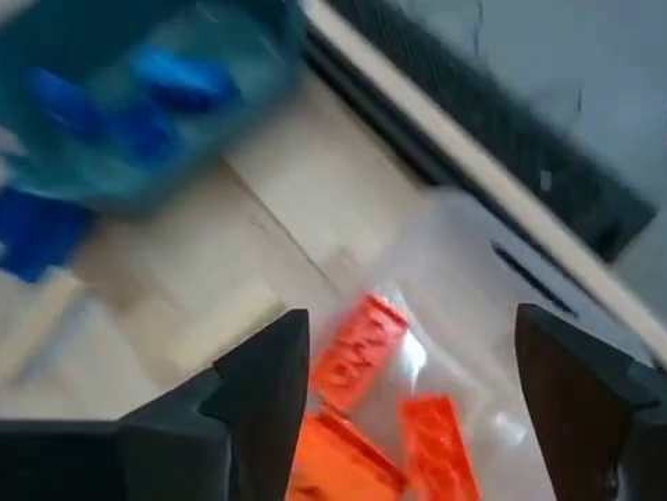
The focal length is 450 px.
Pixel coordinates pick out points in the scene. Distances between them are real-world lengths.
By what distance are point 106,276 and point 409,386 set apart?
0.224m

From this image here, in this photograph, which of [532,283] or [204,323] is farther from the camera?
[204,323]

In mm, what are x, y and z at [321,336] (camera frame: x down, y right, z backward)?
(57, -7, -298)

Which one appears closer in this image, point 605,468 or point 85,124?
point 605,468

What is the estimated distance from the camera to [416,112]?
1.052ft

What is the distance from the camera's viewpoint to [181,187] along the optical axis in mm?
325

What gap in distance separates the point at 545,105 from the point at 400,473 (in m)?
1.308

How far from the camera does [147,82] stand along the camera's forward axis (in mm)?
328

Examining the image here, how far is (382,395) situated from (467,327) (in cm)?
7.0

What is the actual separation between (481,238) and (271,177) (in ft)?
0.531

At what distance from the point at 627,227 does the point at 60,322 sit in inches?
23.77

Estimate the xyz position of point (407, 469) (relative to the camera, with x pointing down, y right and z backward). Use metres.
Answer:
(0.121, 0.041, -0.244)

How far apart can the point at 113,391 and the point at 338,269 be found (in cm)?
17.0

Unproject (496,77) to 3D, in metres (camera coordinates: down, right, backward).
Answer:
(-0.522, 0.493, -1.327)

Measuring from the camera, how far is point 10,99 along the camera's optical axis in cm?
31.9

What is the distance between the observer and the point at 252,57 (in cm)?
35.9

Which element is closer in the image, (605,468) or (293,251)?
(605,468)

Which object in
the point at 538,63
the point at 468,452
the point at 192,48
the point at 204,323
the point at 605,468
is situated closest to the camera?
the point at 605,468

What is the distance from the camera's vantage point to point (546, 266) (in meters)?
0.224

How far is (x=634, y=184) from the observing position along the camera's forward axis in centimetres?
118.4

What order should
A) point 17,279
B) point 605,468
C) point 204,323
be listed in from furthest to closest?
point 17,279, point 204,323, point 605,468

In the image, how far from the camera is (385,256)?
0.307m

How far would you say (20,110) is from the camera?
1.062 ft
